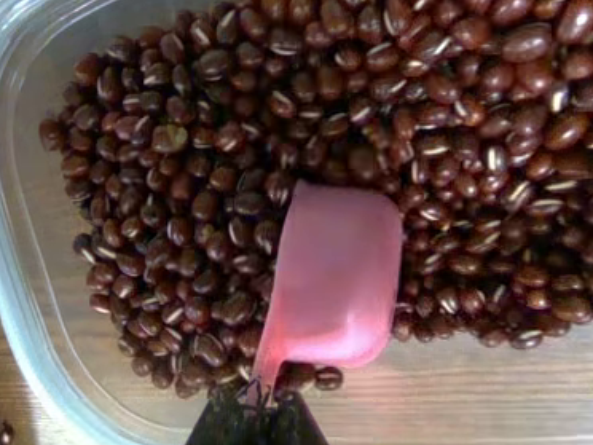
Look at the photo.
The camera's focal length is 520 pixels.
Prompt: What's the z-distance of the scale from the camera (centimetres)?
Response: I'd need a view that shows the scale, and this one doesn't.

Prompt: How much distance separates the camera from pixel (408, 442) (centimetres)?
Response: about 17.5 cm

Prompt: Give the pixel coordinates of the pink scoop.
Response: (330, 284)

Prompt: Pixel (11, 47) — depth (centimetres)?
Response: about 10.9 cm

